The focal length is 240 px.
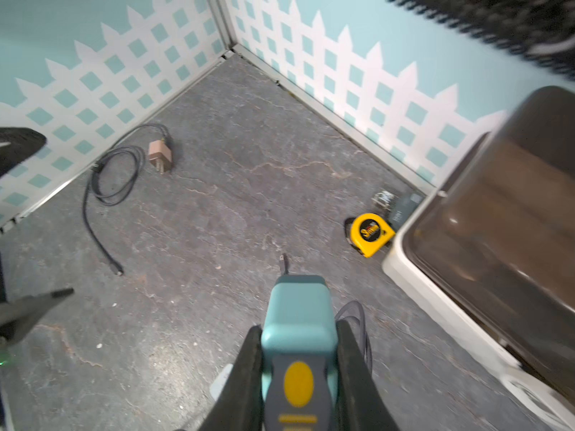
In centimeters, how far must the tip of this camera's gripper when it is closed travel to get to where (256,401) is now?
3.7

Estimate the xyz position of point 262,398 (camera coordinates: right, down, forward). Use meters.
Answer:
(-0.007, 0.046, 0.066)

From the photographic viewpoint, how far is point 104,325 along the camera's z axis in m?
0.420

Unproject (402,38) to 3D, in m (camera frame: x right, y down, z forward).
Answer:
(0.150, -0.216, 0.306)

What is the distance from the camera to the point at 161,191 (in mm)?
496

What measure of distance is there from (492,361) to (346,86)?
426 millimetres

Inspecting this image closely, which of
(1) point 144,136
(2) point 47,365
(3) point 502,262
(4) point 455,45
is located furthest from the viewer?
(1) point 144,136

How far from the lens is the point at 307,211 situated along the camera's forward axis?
0.432m

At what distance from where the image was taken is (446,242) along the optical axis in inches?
7.74

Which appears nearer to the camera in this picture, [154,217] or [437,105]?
[437,105]

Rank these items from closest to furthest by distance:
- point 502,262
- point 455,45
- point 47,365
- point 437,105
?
point 502,262
point 455,45
point 437,105
point 47,365

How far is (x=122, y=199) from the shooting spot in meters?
0.503

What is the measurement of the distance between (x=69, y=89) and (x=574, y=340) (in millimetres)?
803

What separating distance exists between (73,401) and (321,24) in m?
0.683

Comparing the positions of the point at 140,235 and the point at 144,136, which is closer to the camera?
the point at 140,235

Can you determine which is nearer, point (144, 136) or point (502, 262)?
point (502, 262)

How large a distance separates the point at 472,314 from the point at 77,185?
2.366 feet

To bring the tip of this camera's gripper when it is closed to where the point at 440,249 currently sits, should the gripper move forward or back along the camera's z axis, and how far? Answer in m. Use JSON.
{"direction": "forward", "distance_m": 0.110}

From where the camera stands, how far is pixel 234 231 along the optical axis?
17.38 inches

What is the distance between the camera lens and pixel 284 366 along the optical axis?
7.3 cm

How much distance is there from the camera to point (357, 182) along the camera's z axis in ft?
1.425

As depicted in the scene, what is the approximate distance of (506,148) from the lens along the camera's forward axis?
0.618 feet

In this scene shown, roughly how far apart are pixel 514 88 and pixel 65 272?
28.87 inches

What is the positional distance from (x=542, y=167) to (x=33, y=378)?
2.312ft

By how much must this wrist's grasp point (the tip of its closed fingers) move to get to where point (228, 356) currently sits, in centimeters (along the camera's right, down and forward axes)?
(-9.3, 15.1, 27.7)

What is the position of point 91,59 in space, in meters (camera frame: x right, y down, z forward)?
(-0.406, -0.301, 0.500)

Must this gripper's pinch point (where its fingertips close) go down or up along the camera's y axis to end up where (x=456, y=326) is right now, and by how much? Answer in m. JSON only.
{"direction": "down", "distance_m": 0.067}
